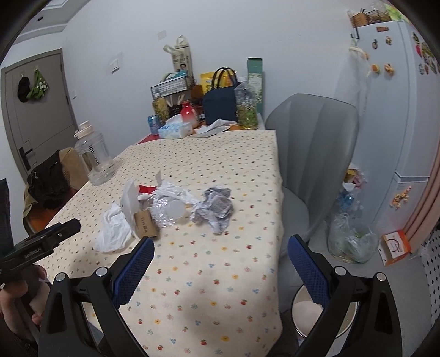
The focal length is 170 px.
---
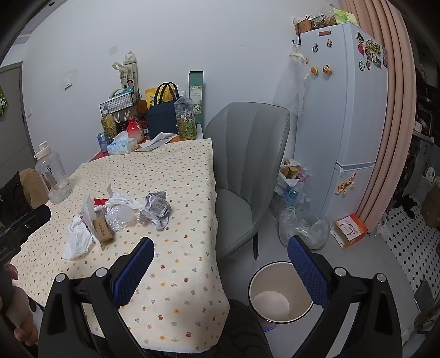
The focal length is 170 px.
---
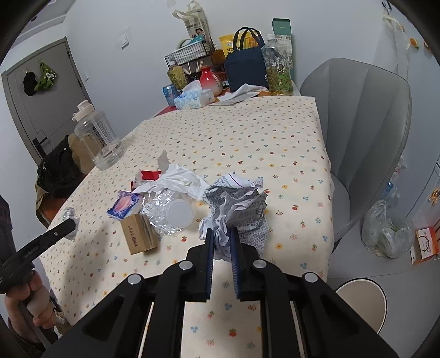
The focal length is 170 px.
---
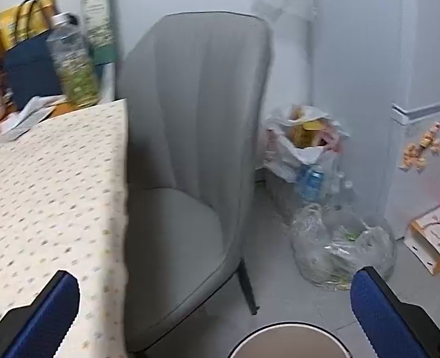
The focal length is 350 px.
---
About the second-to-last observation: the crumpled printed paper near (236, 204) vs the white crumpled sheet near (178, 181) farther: white crumpled sheet
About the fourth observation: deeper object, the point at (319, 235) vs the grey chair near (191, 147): point at (319, 235)
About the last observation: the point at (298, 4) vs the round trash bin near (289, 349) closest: round trash bin near (289, 349)
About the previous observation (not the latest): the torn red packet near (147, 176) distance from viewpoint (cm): 31.1
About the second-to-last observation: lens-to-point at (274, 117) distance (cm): 37.5
